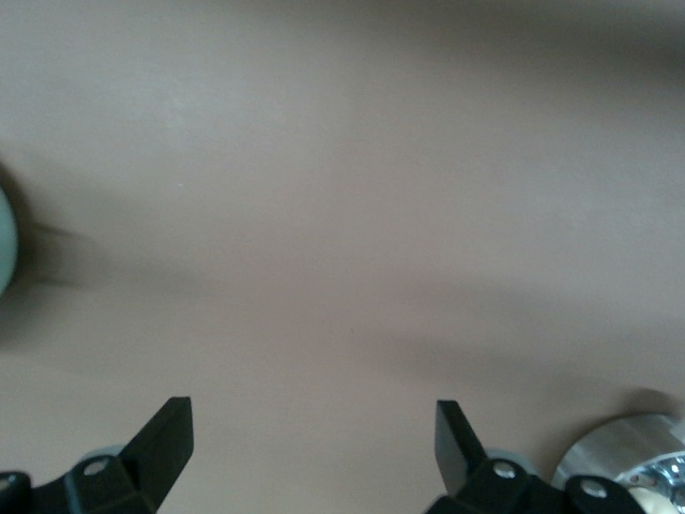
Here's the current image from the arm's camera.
Q1. From this vantage point, how far off is point [456, 477]? No need to be exact. Say it as you would aloud.
A1. Twelve centimetres

Q2. From this vantage point, how far off is point [399, 124]? No need to be exact. Say it as you would aloud.
A2. Forty-seven centimetres

Q3. From this vantage point, how far off is point [278, 114]? No need to be exact. Say it as you would aloud.
A3. Forty-eight centimetres

Q4. From this vantage point, how far off is point [402, 100]? No need to be exact. Say it as you would aloud.
A4. Forty-seven centimetres

Q5. From this vantage point, how far off is point [221, 149]? No need to be exact. Say it as you would aloud.
A5. Forty-nine centimetres

Q6. From this vantage point, how far off is point [223, 306]? No need to be exact. Say it as you would aloud.
A6. Fifty-two centimetres

Q7. Give me the range from the camera to point [116, 420]. No need to be exact. Say it as you would aloud.
A7. Fifty-five centimetres

